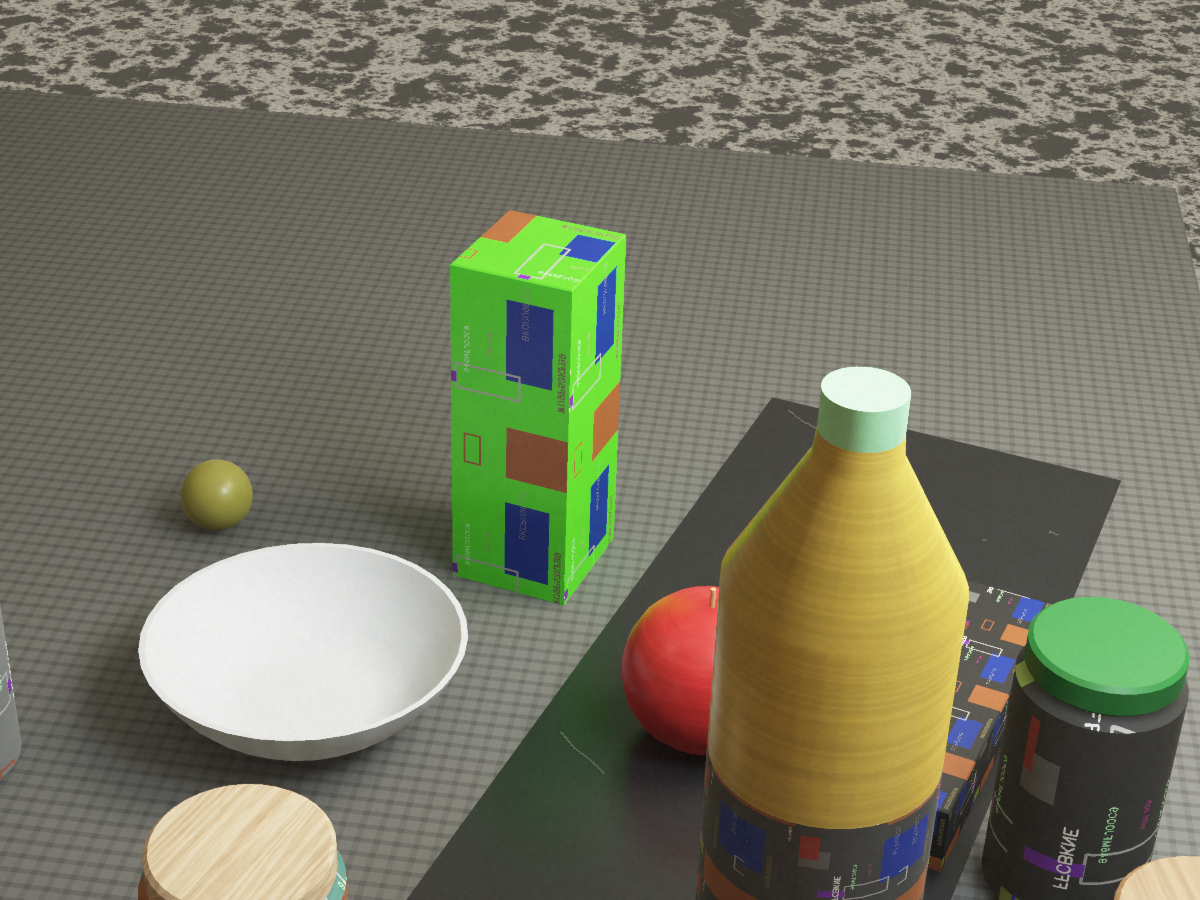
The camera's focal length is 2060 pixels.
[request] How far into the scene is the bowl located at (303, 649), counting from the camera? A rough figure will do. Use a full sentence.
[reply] The range from the camera to the bowl located at (303, 649) is 1060 mm.
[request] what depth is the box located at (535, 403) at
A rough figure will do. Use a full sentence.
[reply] The box located at (535, 403) appears at a camera distance of 1047 mm.
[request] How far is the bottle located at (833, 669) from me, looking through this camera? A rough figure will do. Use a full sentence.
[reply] Judging by eye, the bottle located at (833, 669) is 697 mm from the camera.
